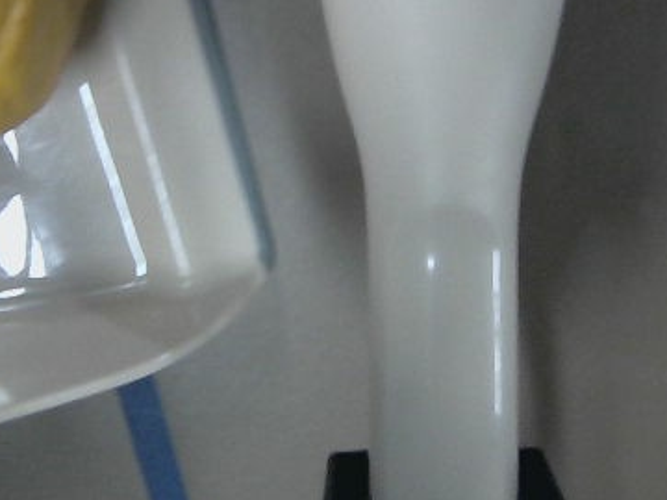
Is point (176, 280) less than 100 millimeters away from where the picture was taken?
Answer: no
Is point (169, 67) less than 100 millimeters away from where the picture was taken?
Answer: no
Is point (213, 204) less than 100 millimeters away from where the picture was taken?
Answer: no
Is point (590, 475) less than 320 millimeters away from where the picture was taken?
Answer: yes
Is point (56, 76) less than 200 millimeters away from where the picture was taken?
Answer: yes
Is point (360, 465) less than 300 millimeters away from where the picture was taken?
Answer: yes
